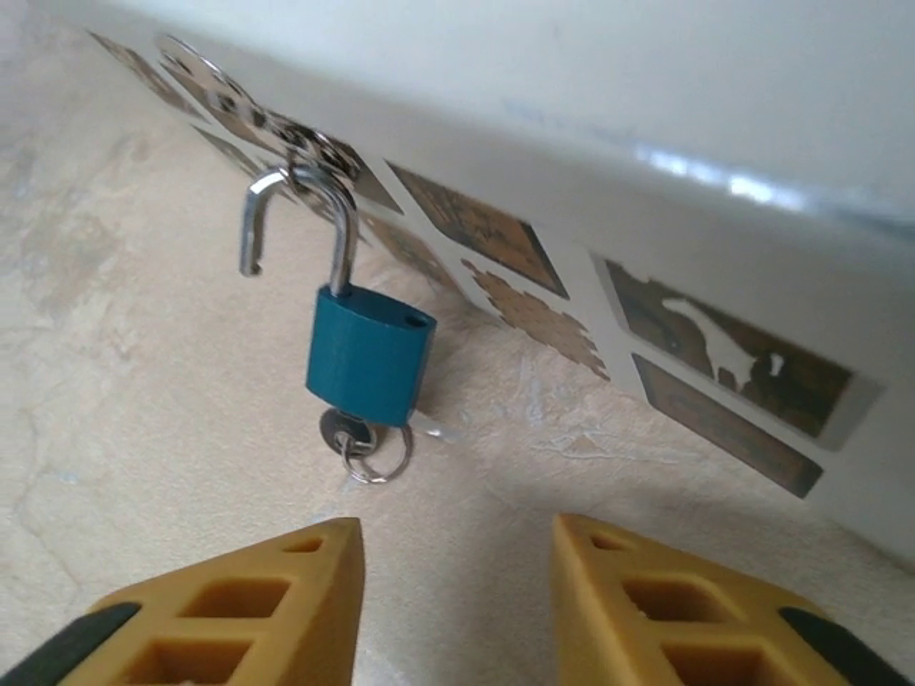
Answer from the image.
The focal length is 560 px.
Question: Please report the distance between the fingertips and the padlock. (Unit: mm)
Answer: 40 mm.

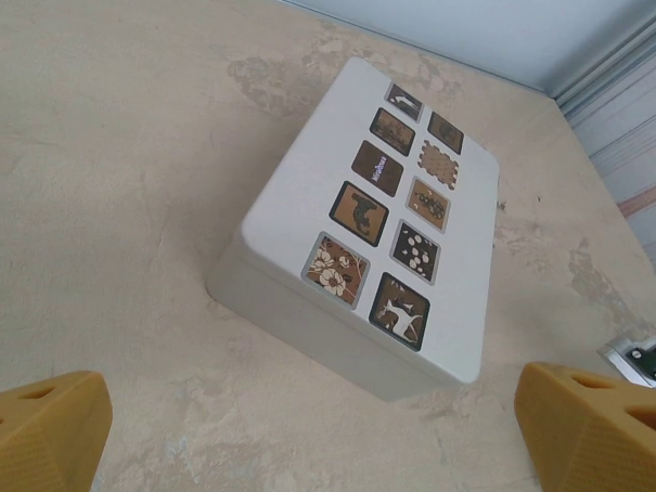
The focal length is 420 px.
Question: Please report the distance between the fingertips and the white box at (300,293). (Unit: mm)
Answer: 158 mm.

